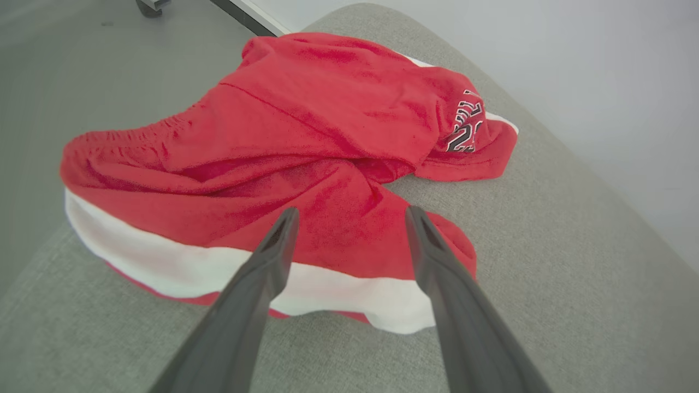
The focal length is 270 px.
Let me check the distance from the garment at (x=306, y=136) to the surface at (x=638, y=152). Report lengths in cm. Looks like 59.4cm.
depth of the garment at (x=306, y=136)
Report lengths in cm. I'd estimate 17.4cm.
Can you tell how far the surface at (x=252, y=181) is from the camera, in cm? Approximately 17.3cm.
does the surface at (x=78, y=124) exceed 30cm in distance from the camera yes
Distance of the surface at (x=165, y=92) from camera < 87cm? yes
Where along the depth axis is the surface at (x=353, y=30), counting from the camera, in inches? 11.1in.
